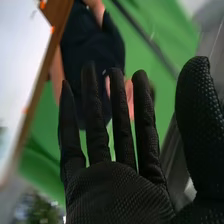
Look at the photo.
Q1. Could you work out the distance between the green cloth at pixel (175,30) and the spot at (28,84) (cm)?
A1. Close to 155.3 cm.

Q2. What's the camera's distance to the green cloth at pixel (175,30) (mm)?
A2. It's about 1375 mm away.

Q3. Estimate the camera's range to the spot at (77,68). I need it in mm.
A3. 712 mm or so.

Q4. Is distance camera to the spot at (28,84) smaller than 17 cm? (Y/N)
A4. N

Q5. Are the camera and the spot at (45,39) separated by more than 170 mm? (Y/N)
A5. Y

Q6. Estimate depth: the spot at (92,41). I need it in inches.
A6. Estimated at 28.9 in.

